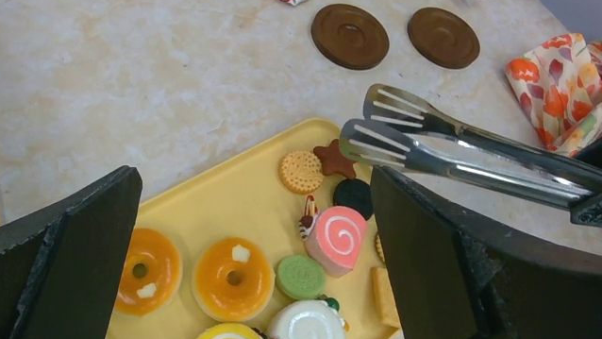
(1) Which has fewer pixel columns between it and the image's right edge: the pink roll or the orange sweet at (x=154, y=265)?
Solution: the pink roll
(2) Suppose the frame were flipped horizontally; would the orange sweet then be rightward of the pink roll?
Solution: yes
